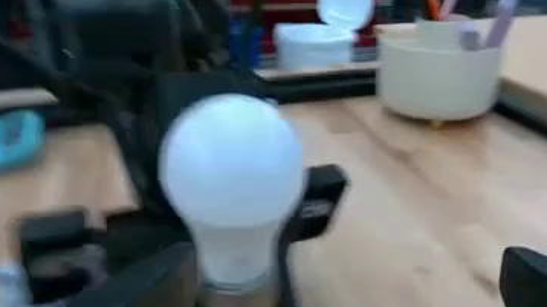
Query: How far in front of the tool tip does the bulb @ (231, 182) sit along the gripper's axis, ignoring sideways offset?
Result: approx. 7.3 centimetres
